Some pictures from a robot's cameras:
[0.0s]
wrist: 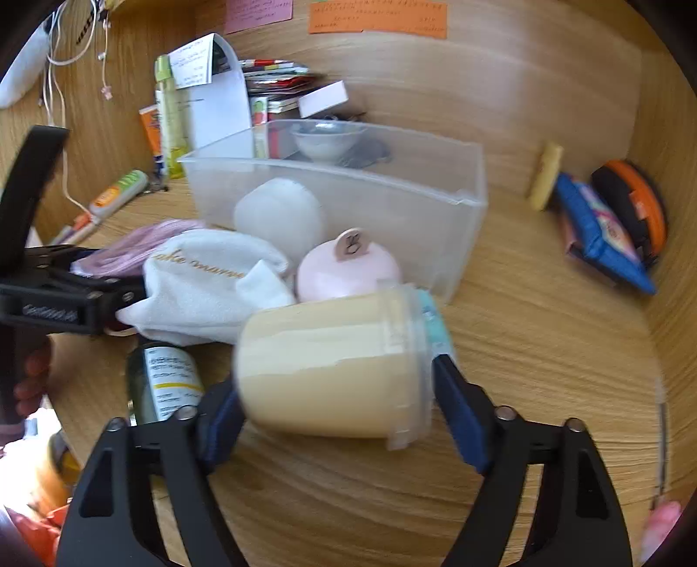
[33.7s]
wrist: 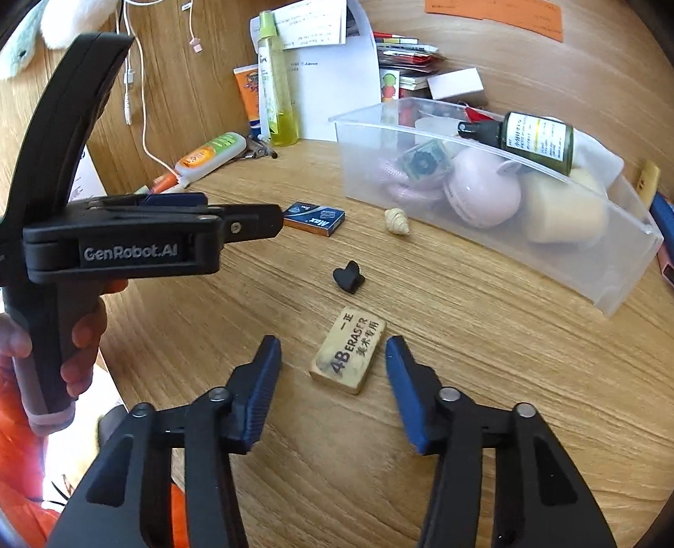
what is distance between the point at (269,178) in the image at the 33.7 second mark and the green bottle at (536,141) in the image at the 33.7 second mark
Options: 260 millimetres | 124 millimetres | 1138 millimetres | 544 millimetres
260 millimetres
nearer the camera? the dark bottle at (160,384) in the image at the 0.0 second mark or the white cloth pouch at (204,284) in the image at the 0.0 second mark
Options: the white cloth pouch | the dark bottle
the dark bottle
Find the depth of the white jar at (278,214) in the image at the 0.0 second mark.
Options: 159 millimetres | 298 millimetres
159 millimetres
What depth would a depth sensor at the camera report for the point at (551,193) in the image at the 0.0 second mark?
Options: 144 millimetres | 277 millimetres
277 millimetres
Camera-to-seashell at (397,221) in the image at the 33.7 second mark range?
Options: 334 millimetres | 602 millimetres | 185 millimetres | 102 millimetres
185 millimetres
